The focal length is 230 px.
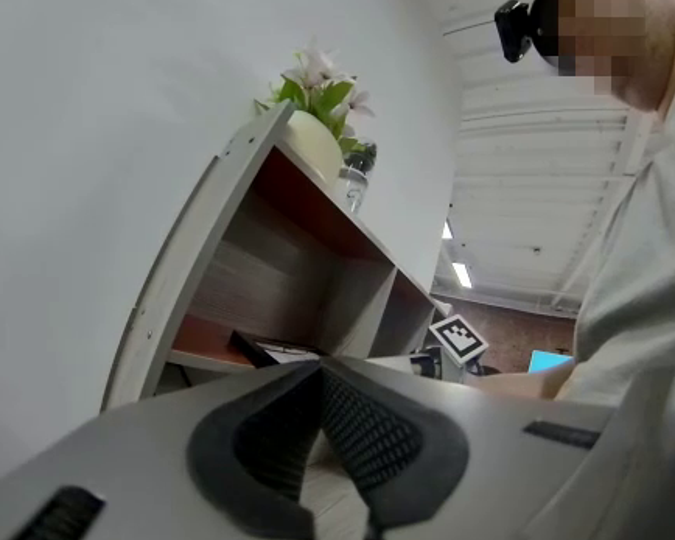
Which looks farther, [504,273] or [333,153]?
[504,273]

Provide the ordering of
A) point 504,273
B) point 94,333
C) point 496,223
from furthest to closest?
point 504,273, point 496,223, point 94,333

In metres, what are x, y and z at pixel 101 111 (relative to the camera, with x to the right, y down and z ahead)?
(-0.267, -0.181, 0.152)

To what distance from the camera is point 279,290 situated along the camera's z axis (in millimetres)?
397

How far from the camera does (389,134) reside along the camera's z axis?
2.003 ft

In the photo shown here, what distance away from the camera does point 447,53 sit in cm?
109.4

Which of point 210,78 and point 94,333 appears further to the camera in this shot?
point 210,78

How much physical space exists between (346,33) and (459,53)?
135.2cm

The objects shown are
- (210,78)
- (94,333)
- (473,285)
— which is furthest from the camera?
(473,285)

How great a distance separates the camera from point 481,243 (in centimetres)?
345.9

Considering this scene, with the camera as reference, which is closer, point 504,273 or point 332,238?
point 332,238

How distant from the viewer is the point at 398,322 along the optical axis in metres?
0.695

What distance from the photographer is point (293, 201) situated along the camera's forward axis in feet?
1.028

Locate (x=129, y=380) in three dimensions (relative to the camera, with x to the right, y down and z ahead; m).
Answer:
(-0.197, 0.115, 0.167)

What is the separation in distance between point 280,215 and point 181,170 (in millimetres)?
171

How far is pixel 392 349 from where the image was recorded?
0.676m

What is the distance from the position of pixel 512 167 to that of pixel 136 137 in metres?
2.691

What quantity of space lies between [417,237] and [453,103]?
99.0cm

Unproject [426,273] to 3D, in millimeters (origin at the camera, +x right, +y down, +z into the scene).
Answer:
(378, 16, 982)

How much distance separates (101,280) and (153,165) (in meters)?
0.157

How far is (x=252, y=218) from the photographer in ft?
1.094

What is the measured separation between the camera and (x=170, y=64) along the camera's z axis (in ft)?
0.638

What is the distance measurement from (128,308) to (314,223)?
293 mm
